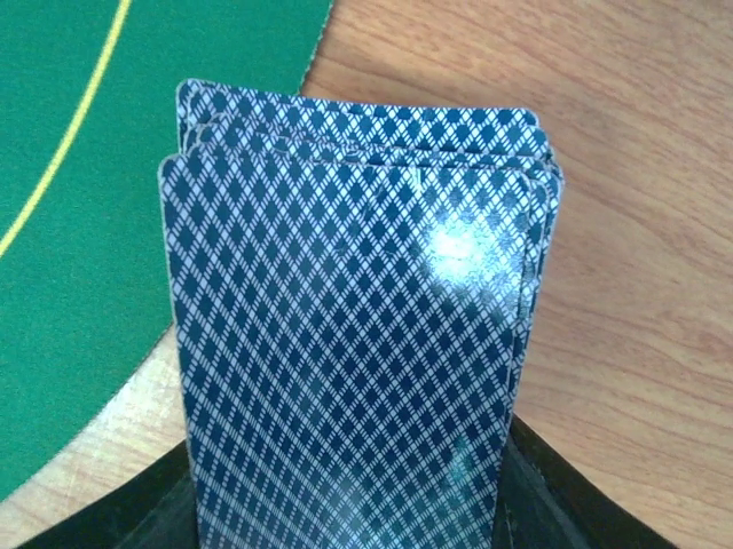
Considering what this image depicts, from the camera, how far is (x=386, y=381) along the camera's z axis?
6.4cm

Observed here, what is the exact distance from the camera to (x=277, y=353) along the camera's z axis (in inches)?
2.42

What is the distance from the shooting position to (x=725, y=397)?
4.73 inches

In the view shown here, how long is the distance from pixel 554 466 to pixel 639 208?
0.072 meters

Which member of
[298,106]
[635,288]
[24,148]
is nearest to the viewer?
[298,106]

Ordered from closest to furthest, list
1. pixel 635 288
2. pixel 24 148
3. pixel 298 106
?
pixel 298 106 → pixel 24 148 → pixel 635 288

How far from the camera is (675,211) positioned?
108mm

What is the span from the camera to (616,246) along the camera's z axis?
0.108 meters

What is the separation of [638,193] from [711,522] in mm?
100

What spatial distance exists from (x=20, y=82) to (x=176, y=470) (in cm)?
8.0

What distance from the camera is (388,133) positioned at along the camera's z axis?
62 millimetres

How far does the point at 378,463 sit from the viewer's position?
68mm

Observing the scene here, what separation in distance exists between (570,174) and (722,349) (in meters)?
0.065

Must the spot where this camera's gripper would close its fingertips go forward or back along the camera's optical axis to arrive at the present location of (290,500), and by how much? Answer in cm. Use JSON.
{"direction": "back", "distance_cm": 2.7}

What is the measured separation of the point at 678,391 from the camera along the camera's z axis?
0.388ft

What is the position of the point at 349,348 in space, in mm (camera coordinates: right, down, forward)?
(-2, 10, 62)

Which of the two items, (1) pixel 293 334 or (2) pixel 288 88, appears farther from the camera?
(2) pixel 288 88

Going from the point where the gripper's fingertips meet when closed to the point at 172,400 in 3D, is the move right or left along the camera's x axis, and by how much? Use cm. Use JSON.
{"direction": "left", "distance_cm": 4.7}

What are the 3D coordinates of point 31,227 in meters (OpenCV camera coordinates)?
(-0.069, -0.009, 0.092)

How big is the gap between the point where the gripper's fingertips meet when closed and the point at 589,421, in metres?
0.062

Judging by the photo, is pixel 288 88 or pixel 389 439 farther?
pixel 288 88

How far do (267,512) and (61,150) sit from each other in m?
0.080

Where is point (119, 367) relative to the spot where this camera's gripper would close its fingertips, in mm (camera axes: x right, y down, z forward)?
(-57, -11, 4)

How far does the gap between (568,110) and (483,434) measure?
0.244ft

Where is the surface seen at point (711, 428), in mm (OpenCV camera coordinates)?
(95, 43, 122)

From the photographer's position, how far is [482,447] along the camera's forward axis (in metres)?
0.070

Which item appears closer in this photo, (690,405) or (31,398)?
(31,398)
